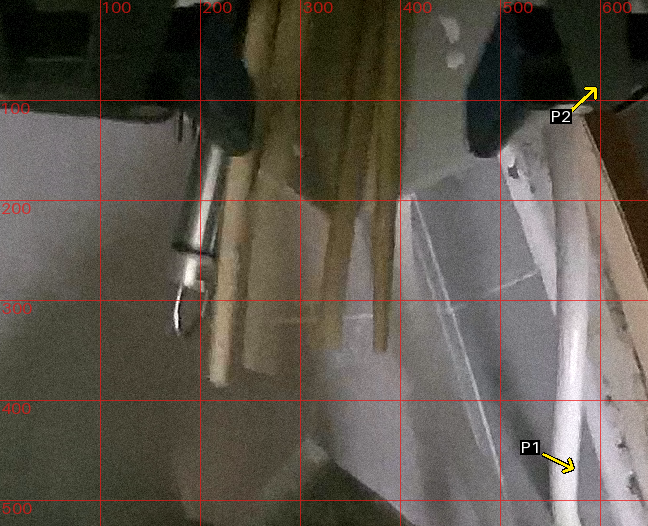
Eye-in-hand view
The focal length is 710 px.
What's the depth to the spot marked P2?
I'd say 8.9cm.
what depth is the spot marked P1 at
41.8cm, roughly.
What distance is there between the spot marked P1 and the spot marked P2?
That's roughly 38.3cm.
